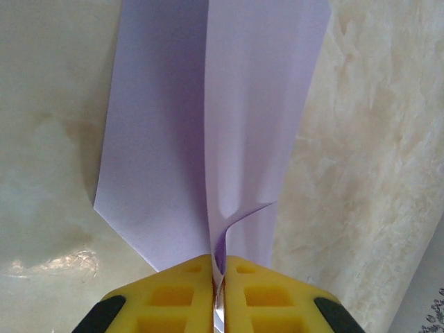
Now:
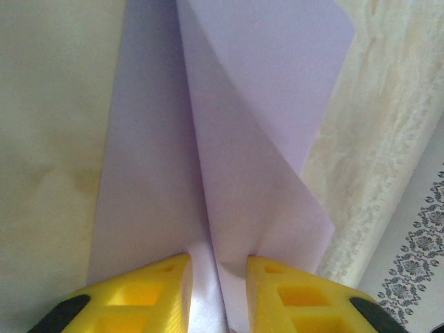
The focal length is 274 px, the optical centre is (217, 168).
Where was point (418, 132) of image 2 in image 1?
[441, 159]
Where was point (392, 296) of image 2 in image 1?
out of view
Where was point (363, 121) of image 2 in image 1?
[353, 132]
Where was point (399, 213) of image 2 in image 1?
[435, 250]
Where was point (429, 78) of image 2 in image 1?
[440, 102]
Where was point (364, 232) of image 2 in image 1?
[382, 259]
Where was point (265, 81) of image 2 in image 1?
[226, 77]
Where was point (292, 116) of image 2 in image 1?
[260, 112]
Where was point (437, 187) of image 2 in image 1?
out of view
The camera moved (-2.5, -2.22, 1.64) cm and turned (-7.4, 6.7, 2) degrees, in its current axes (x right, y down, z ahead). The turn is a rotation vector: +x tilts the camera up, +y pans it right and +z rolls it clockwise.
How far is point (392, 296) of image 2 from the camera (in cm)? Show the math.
In image 1: out of view, so can't triangulate
Estimated depth ≈ 59.4 cm
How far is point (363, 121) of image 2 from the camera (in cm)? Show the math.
In image 1: (353, 132)
Lens distortion: small
Without the rotation = (353, 132) rotated by (7.4, -6.7, -2) degrees = (316, 94)
Shift in x = 316 − 363 = -47 px
Pixels from centre = 316 − 217 = 99 px
Depth = (focal length × move right − pixels from centre × move ahead) ÷ shift = (274 × (-2.5) − 99 × 1.64) ÷ (-47) = (-685 − 162.36) ÷ (-47) = -847.36 ÷ (-47) = 18.0 cm
